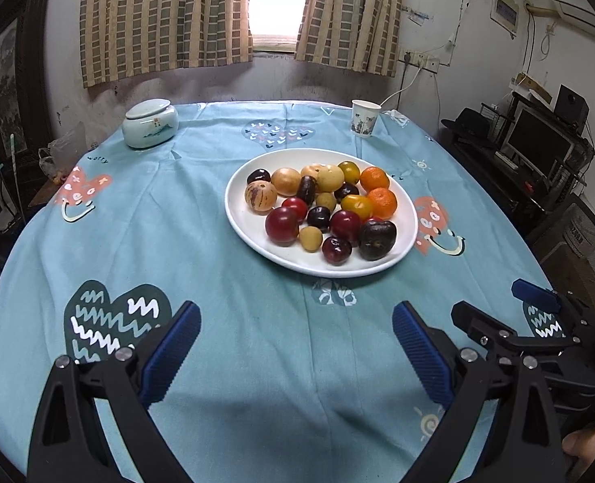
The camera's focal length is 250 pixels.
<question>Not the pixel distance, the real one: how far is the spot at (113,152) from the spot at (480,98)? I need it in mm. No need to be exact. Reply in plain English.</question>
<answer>I'd say 1772 mm.</answer>
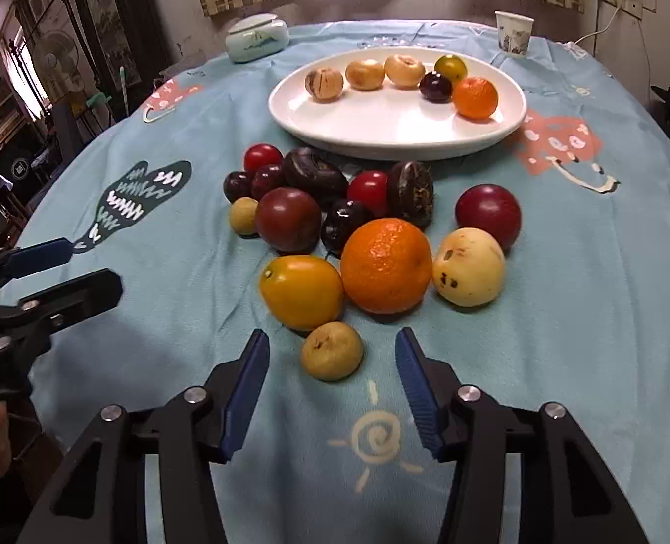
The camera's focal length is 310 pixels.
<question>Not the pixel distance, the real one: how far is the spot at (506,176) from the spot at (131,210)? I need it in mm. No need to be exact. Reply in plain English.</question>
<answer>I'd say 347 mm.</answer>
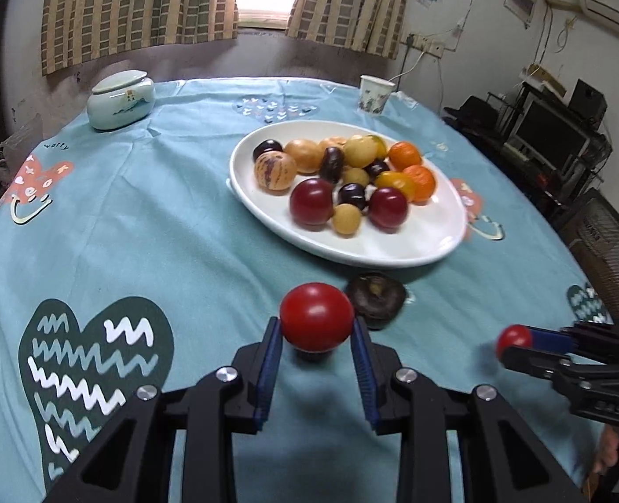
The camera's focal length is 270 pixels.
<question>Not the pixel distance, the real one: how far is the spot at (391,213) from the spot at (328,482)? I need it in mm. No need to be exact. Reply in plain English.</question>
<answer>I'd say 214 mm.</answer>
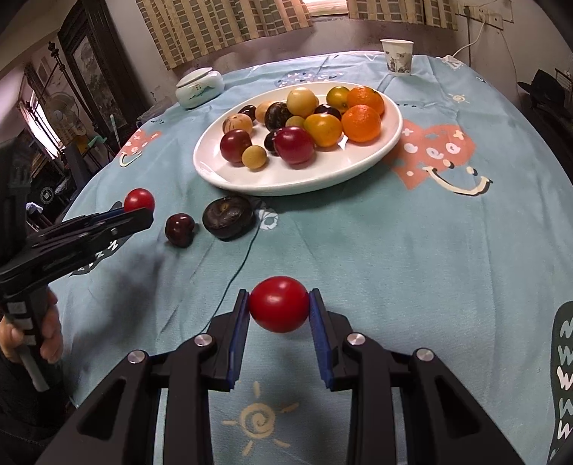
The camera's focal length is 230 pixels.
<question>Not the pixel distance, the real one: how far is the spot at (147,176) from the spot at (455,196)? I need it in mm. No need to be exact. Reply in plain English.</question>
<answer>I'd say 434 mm.</answer>
